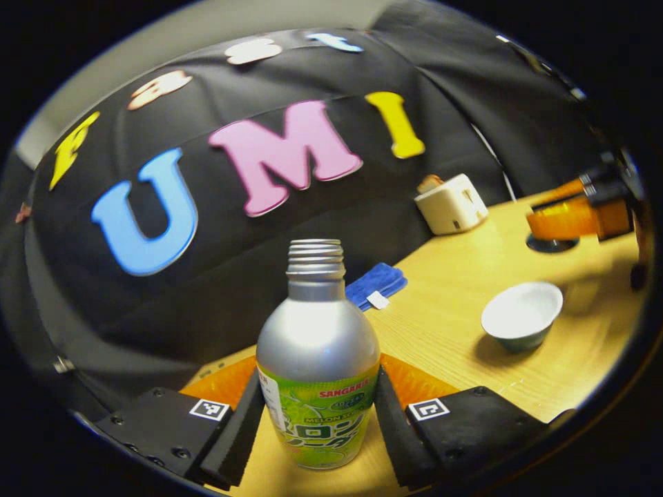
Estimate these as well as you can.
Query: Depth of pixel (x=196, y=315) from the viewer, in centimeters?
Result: around 50.1 centimeters
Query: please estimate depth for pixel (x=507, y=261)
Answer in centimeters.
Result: around 32.4 centimeters
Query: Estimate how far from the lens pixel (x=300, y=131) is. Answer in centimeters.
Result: around 54.4 centimeters
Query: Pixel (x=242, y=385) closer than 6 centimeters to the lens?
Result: no
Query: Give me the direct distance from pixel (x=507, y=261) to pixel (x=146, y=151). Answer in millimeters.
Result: around 948 millimeters
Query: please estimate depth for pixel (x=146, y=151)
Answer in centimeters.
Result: around 41.0 centimeters
